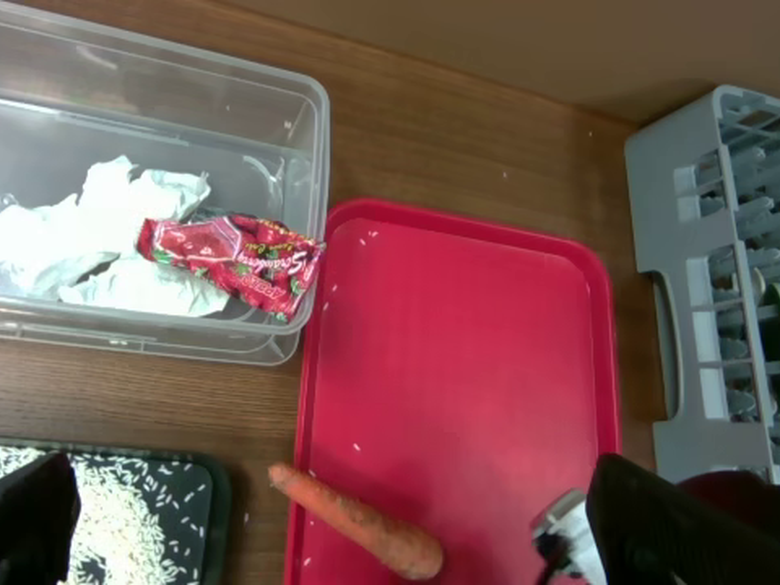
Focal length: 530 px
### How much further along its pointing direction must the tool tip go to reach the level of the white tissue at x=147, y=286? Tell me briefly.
Something like 27.5 centimetres.

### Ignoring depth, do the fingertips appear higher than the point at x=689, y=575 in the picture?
Yes.

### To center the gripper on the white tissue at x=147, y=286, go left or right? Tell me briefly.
The answer is left.

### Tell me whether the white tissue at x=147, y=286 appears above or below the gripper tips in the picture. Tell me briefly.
In the picture, the white tissue at x=147, y=286 is above the gripper tips.

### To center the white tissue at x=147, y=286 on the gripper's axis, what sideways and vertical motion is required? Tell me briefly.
It's 13.8 centimetres left and 9.2 centimetres down.

